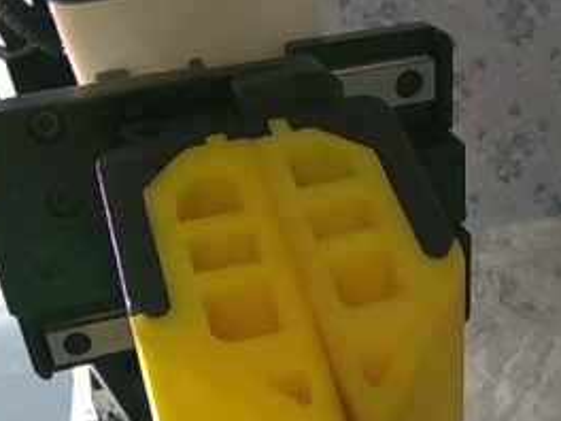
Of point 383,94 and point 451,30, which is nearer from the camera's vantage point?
point 383,94

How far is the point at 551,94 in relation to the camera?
0.714 metres

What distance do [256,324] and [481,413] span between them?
44.4 cm

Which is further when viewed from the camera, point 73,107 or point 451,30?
point 451,30

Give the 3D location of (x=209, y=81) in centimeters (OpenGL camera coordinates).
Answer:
(-1.3, 2.4, -15.9)

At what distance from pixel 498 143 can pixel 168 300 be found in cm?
64.8

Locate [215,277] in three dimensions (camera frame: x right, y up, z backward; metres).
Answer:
(-0.009, -0.010, -0.122)

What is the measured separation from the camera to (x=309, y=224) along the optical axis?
0.128 metres

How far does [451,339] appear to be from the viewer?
0.393 ft

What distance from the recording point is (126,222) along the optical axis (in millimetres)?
130

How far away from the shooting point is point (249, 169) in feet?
0.450

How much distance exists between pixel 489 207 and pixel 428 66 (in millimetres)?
610

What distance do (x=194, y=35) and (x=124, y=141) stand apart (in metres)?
0.027

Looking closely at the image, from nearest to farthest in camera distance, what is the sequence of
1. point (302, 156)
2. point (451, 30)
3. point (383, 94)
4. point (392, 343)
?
point (392, 343)
point (302, 156)
point (383, 94)
point (451, 30)

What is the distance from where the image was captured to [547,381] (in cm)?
54.6

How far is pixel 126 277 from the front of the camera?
122mm

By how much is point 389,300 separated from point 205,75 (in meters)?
0.064

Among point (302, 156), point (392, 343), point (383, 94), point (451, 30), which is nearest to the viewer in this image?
point (392, 343)

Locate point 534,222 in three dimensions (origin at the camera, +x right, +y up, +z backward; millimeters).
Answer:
(218, -11, -704)

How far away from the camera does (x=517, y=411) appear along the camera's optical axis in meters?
0.525

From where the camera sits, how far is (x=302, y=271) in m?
0.122

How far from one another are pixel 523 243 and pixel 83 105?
581mm

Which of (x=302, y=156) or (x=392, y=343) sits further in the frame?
(x=302, y=156)
